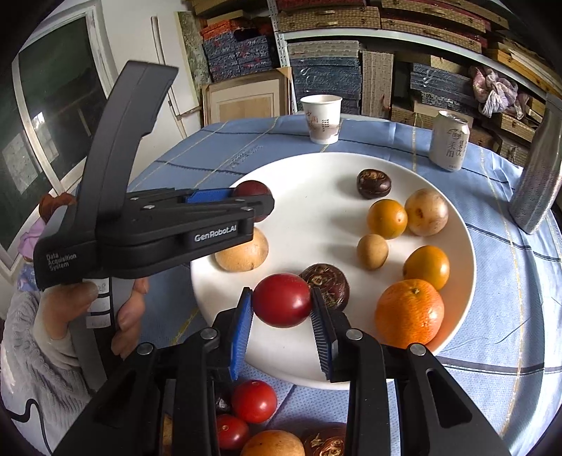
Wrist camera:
[request] How far away from the viewer does pixel x=288, y=97 sit in m?
[reply] Around 1.017 metres.
[request] What's the camera depth reading for pixel x=266, y=124 in m?
[reply] Around 0.468 metres.
[request] Distance from camera: which is greater, pixel x=122, y=359 or pixel x=284, y=143?
[reply] Pixel x=284, y=143.
[request] does the camera sit more than 0.3 metres from pixel x=255, y=282
[reply] No.
[request] What's the depth to pixel x=158, y=217 in m?
[reply] Around 0.087 metres.
[request] How far from pixel x=255, y=282 is pixel x=266, y=124 in m?
[reply] Around 0.425 metres.
